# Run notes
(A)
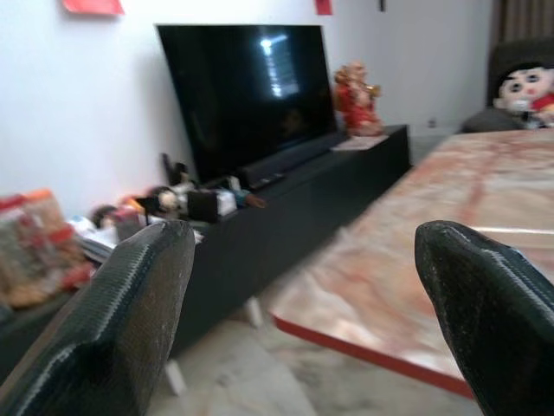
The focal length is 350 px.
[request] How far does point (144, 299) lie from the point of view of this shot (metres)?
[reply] It's 0.065 metres away.
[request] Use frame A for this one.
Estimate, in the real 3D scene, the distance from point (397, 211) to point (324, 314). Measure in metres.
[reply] approx 0.260 metres
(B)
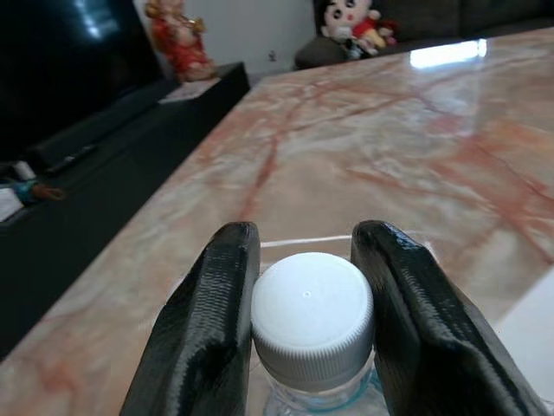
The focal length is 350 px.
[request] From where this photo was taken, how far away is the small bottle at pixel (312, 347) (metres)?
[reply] I'd estimate 0.069 metres.
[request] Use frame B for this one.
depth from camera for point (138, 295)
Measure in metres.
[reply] It's about 0.295 metres away.
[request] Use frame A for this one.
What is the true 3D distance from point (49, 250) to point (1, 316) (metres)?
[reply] Estimated: 0.173 metres.
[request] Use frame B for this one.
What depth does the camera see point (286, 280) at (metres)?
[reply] Maybe 0.082 metres.
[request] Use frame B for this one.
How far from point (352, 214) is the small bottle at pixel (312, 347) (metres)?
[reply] The distance is about 0.254 metres.
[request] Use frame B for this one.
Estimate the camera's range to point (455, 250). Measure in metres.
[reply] It's about 0.252 metres away.
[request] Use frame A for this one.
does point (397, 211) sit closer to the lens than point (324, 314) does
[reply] No.
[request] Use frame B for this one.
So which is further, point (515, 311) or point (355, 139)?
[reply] It would be point (355, 139).
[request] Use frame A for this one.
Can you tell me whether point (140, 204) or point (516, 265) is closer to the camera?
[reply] Looks like point (516, 265).
